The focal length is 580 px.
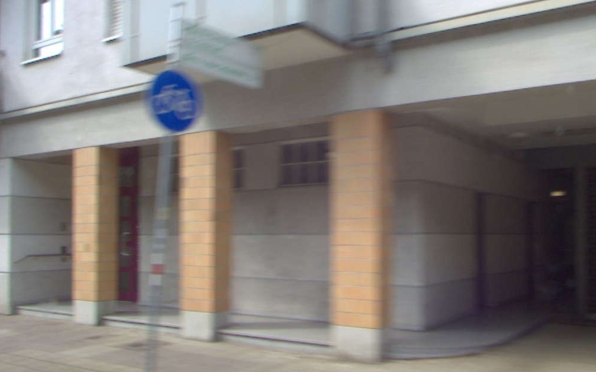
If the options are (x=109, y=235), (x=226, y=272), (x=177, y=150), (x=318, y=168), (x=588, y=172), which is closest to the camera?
(x=226, y=272)

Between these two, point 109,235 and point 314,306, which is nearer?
point 314,306

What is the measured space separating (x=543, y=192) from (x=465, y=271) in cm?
526

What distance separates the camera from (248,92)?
787 cm

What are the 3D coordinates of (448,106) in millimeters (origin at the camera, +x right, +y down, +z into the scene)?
(1684, -853, 6435)

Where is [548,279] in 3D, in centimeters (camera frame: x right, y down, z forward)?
(583, 210, 1312)

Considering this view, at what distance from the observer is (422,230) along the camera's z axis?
7.67 meters

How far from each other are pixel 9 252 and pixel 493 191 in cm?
893

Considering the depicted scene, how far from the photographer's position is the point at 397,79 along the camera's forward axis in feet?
21.4

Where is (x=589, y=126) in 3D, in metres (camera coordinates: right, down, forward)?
(4.44, -0.87, 8.66)

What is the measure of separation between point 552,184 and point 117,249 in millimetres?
9790

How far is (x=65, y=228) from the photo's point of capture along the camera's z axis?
39.6 feet

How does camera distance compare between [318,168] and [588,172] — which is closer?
[318,168]

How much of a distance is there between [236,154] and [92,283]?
3080 millimetres

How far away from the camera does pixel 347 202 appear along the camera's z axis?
6844 millimetres

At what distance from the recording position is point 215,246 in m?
8.15

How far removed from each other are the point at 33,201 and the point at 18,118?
1.52 meters

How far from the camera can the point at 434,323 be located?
7.83 meters

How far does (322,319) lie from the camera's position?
334 inches

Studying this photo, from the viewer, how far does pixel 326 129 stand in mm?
8670

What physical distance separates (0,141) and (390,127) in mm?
8189

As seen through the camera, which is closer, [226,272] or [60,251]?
[226,272]

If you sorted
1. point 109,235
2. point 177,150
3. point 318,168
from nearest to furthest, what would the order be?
point 318,168
point 109,235
point 177,150
